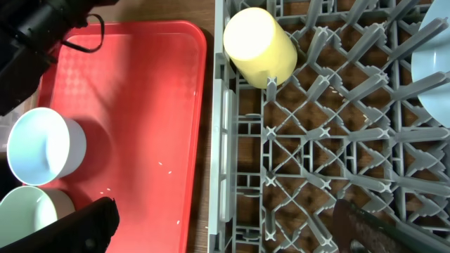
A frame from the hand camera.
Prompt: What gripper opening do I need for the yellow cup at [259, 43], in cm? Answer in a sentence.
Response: To fit around the yellow cup at [259, 43], the fingers should spread 6.2 cm.

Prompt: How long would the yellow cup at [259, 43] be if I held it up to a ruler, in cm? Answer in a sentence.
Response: End to end, the yellow cup at [259, 43] spans about 10.0 cm.

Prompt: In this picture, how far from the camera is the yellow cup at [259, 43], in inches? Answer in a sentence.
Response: The z-distance from the camera to the yellow cup at [259, 43] is 9.2 in.

